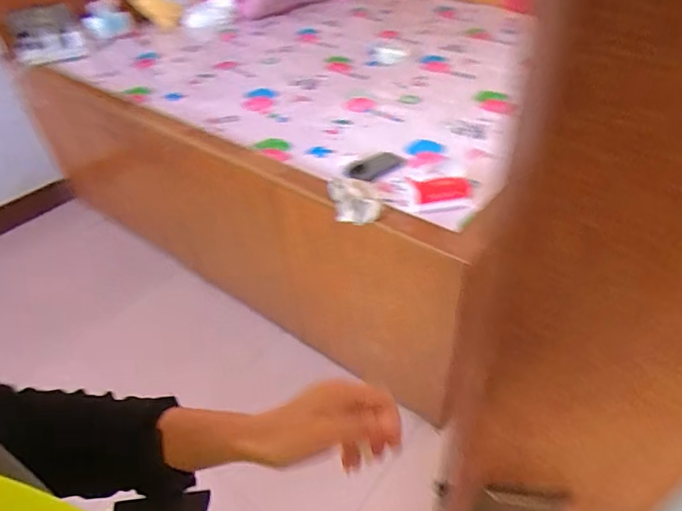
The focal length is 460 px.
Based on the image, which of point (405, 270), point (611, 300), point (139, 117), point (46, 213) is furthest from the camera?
point (46, 213)

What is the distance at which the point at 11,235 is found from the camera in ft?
7.495

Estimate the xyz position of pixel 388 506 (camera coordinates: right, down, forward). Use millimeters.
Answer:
(125, 661, 1214)

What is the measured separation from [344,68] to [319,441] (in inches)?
58.29

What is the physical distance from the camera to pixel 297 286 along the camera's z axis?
4.799 ft

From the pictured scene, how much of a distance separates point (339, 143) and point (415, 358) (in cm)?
65.7

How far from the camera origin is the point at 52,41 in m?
2.032

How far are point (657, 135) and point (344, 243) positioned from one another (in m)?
1.055

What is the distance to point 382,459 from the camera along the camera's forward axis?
127.3 cm

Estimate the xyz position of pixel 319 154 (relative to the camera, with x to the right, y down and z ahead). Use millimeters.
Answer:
(-56, -272, 1251)

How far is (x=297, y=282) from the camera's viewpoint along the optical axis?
145.2 cm

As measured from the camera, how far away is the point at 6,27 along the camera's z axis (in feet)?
6.704

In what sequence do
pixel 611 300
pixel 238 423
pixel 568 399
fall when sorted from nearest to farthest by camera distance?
pixel 611 300 → pixel 568 399 → pixel 238 423

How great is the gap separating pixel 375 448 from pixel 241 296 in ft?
4.571

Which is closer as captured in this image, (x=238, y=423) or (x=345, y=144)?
(x=238, y=423)

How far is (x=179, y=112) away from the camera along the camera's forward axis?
1.548 m

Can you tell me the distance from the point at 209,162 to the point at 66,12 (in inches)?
58.97

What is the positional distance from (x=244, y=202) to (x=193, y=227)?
457 millimetres

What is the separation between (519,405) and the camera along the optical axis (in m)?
0.203

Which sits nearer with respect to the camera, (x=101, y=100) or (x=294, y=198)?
(x=294, y=198)

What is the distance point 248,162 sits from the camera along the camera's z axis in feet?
3.986

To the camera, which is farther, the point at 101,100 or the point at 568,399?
the point at 101,100

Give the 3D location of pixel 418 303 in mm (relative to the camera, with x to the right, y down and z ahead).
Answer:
(208, 128, 1225)
